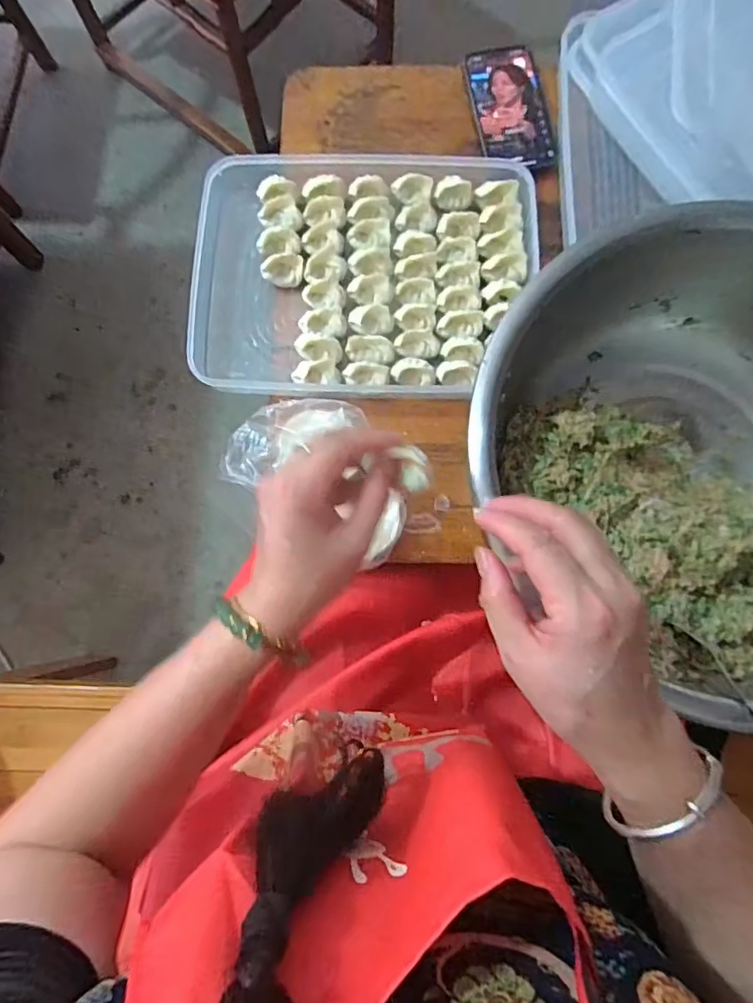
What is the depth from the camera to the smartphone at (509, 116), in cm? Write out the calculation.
Edges: (503, 48), (533, 172)
True size across the view ≈ 14.5 cm
Size in pixels = √((533 - 503)² + (172 - 48)²) = 128 px
Focal length ≈ 530 px
Depth = focal length × true size / size in pixels = 530 × 14.5 / 128 = 60.0 cm
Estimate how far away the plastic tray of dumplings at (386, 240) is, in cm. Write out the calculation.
Edges: (190, 273), (536, 273)
True size across the view ≈ 36.2 cm
Size in pixels = 536 - 190 = 346 px
Depth = focal length × true size / size in pixels = 530 × 36.2 / 346 = 55.5 cm
